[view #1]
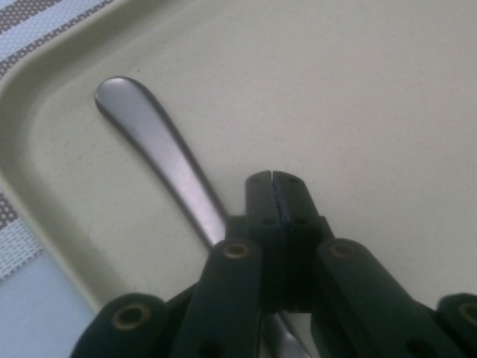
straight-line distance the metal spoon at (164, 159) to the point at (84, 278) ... 4.5 cm
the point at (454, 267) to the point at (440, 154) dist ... 4.4 cm
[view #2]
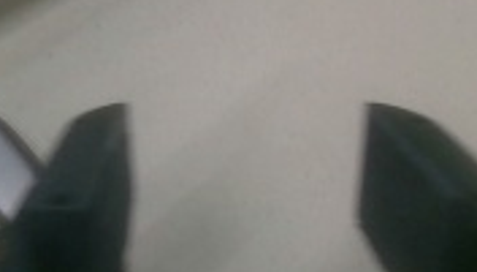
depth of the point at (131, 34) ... 15.9 cm
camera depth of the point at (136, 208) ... 14.1 cm
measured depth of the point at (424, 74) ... 16.7 cm
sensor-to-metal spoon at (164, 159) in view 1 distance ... 11.3 cm
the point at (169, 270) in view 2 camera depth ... 13.7 cm
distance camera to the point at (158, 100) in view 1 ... 12.4 cm
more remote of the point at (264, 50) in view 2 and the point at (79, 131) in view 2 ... The point at (264, 50) in view 2
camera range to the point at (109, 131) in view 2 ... 9.3 cm
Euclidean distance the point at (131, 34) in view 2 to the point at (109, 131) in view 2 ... 7.2 cm
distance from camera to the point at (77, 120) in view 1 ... 11.9 cm
